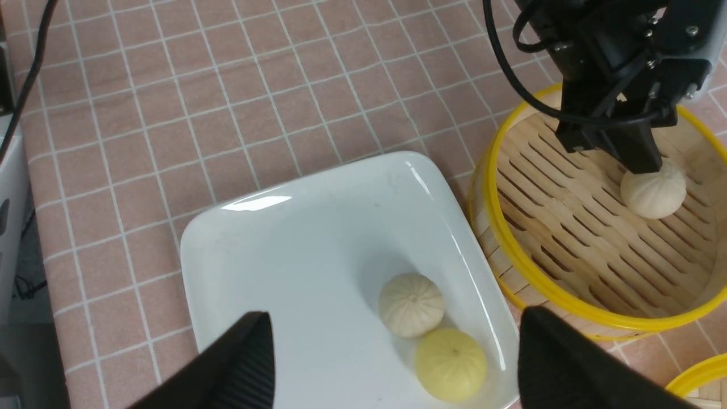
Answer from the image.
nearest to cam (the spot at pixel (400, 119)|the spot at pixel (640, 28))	the spot at pixel (640, 28)
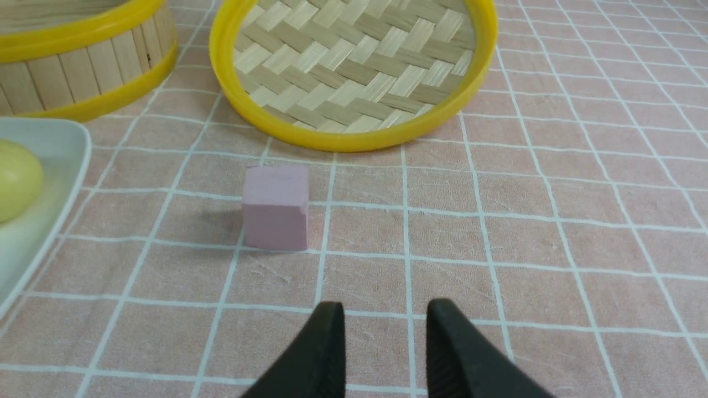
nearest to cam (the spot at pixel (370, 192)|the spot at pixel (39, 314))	the spot at pixel (39, 314)
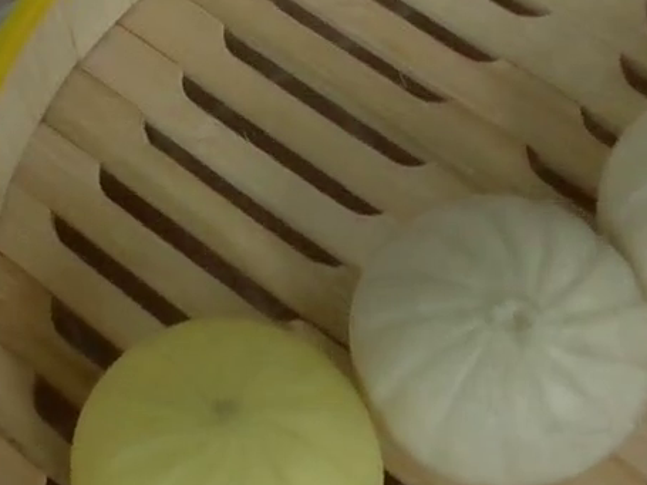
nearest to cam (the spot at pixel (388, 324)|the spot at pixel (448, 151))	the spot at pixel (388, 324)
